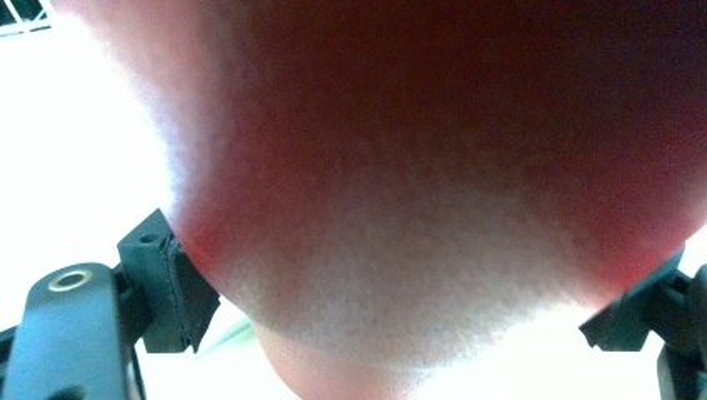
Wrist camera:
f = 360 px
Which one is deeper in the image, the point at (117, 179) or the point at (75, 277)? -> For the point at (75, 277) versus the point at (117, 179), the deeper object is the point at (117, 179).
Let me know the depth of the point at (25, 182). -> The point at (25, 182) has a depth from the camera of 8.5 inches.
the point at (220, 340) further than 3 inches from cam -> Yes
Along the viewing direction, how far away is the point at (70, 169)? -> The camera is separated from the point at (70, 169) by 8.9 inches.
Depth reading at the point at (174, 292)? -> The point at (174, 292) lies at roughly 2.9 inches from the camera.
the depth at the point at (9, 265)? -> The camera sees the point at (9, 265) at a depth of 7.0 inches.
